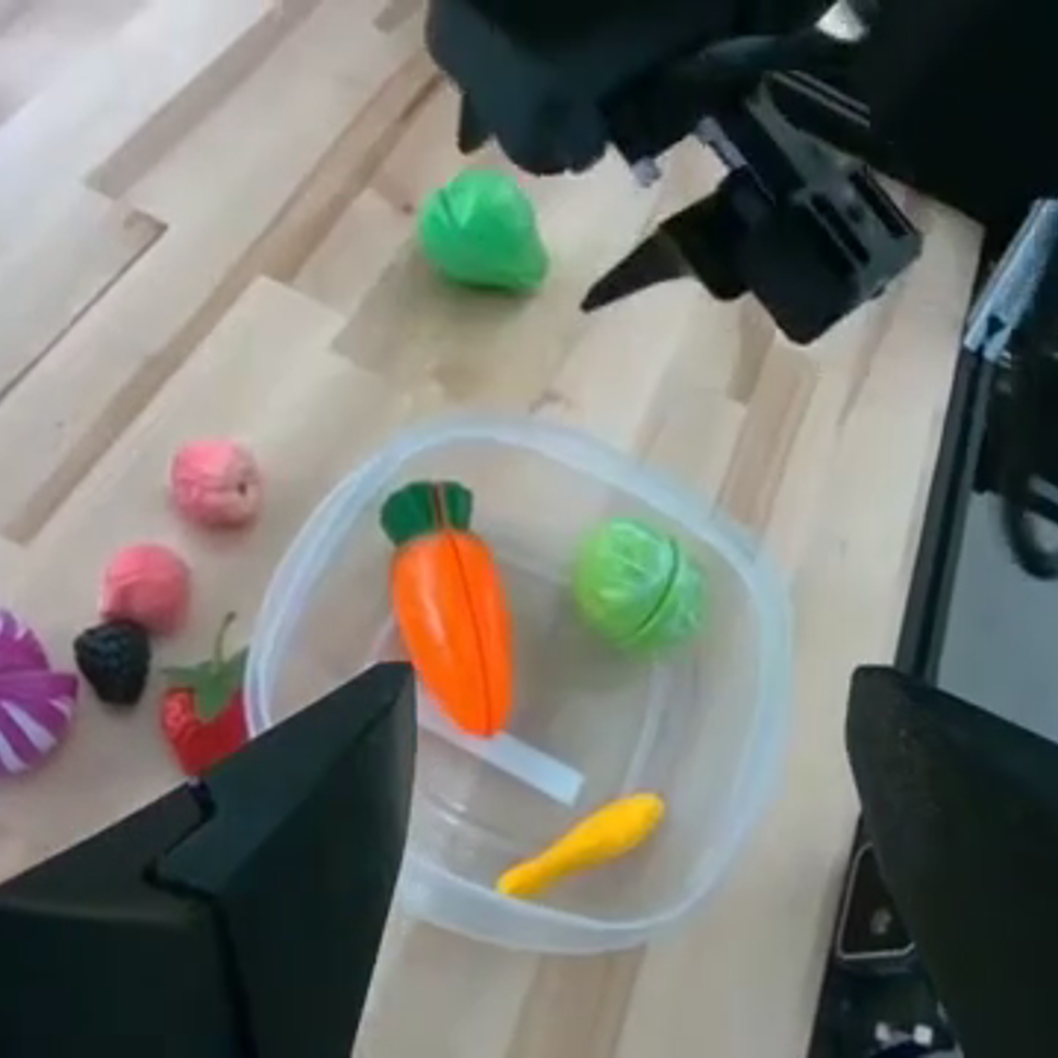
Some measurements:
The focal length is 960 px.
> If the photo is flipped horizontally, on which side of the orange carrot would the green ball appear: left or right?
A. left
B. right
A. left
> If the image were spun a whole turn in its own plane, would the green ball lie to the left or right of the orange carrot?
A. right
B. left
A. right
